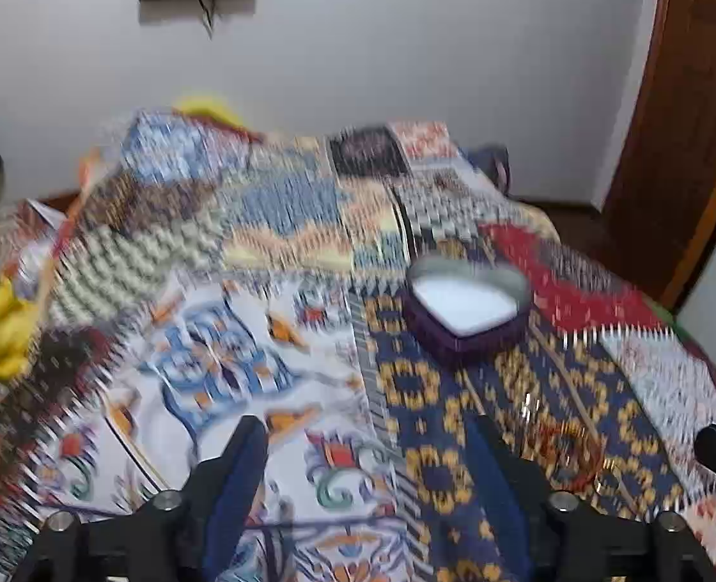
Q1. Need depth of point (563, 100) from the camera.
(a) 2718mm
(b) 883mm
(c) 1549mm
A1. c

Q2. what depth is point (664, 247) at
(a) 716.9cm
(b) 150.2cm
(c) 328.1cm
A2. b

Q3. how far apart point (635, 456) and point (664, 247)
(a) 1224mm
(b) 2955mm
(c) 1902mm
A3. c

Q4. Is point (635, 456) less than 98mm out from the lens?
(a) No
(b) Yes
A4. a

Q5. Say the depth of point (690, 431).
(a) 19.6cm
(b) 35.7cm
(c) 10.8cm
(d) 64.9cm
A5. a

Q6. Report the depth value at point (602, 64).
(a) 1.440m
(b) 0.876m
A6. a

